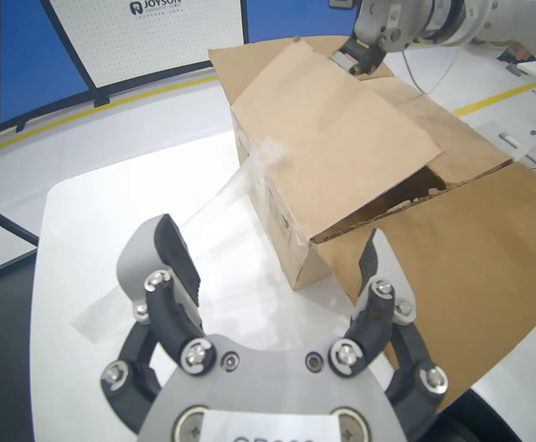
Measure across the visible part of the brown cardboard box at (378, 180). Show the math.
Physical size ≈ 34.2 cm
Endpoints: (294, 288), (437, 105)
Apparent size = √((437 - 294)² + (288 - 105)²) = 232 px
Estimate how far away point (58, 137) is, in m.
1.494
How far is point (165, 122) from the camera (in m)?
1.603
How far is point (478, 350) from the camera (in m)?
0.102
